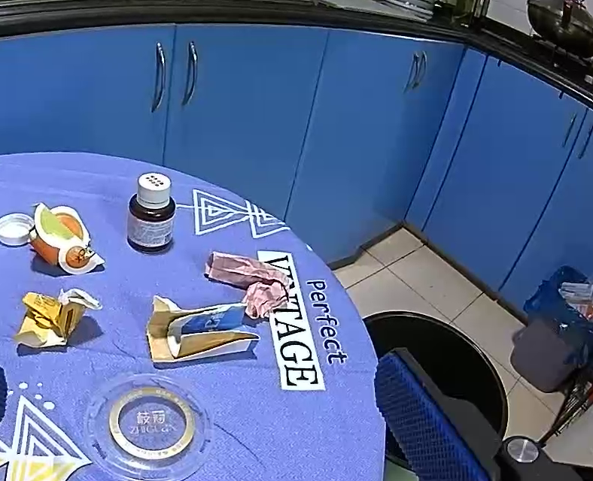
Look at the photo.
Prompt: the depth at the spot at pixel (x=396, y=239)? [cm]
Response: 168.2 centimeters

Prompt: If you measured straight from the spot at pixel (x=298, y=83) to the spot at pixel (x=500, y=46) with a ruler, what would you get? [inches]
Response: 31.9 inches

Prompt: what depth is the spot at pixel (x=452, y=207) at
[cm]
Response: 155.7 centimeters

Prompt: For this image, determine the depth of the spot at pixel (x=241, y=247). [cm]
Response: 46.3 centimeters

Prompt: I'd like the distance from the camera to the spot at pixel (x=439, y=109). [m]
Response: 1.407 meters

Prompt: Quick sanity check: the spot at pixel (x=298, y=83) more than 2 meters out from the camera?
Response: no

